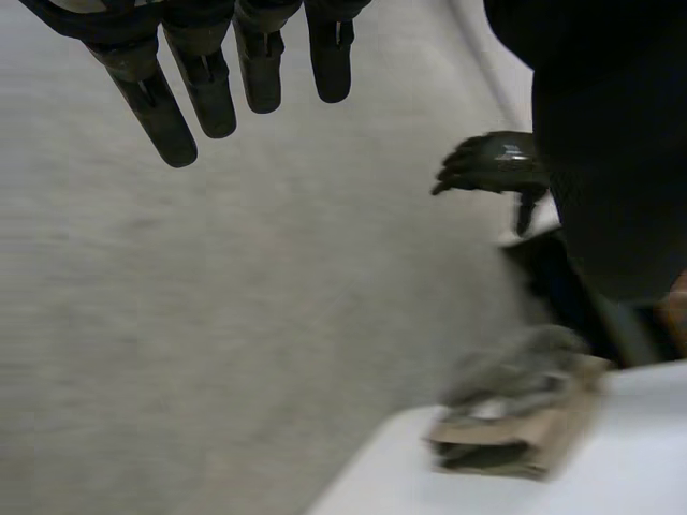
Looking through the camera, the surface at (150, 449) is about 587 millimetres away.
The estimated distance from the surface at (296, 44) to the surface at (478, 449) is 1127 millimetres.
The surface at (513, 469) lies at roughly 539 millimetres from the camera.
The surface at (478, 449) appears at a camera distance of 598 millimetres.
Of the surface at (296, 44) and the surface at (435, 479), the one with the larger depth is the surface at (296, 44).
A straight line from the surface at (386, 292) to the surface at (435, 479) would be 528 millimetres long.
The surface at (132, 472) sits 563 millimetres from the camera.
